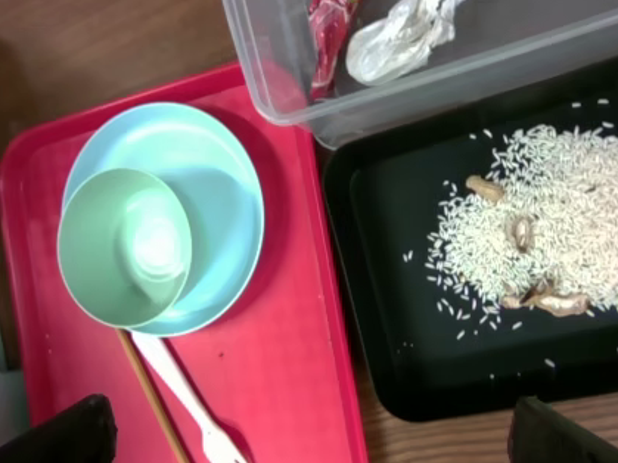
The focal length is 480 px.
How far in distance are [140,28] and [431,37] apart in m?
0.25

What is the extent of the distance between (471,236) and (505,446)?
145mm

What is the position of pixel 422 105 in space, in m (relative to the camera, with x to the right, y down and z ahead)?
(0.068, -0.075, 0.288)

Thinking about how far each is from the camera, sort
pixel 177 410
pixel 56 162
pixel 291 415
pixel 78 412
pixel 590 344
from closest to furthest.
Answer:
pixel 78 412 → pixel 590 344 → pixel 291 415 → pixel 177 410 → pixel 56 162

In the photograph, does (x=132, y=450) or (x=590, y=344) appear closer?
(x=590, y=344)

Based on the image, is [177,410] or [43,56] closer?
[177,410]

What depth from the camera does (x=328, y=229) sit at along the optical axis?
1.127 ft

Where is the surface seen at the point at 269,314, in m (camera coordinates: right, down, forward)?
(-0.031, 0.065, 0.369)

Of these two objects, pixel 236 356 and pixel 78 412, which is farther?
pixel 236 356

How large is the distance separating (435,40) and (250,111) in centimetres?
14.6

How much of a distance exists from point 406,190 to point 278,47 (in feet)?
0.44

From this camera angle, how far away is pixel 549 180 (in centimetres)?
31.1

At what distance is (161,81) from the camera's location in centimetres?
40.3

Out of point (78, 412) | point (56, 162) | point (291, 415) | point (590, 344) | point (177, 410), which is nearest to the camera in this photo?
point (78, 412)

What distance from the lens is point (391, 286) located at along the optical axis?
34.2 centimetres

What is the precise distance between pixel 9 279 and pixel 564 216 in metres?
0.46

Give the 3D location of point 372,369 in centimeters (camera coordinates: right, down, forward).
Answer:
(4.1, 9.0, 31.0)

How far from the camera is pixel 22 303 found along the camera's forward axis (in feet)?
1.41

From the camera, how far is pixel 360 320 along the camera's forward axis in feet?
1.04

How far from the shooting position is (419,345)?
0.34 meters

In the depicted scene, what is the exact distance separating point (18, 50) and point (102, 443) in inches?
18.83

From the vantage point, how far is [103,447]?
3.53 inches

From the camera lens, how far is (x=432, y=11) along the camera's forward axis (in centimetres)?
31.2
